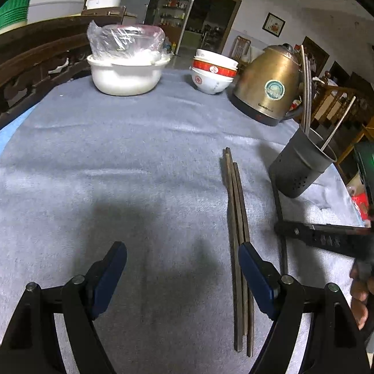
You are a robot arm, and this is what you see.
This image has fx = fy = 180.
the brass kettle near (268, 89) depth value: 0.34 m
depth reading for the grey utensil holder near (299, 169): 0.22 m
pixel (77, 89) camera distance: 0.31 m
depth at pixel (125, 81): 0.28 m
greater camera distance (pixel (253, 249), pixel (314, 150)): pixel (314, 150)
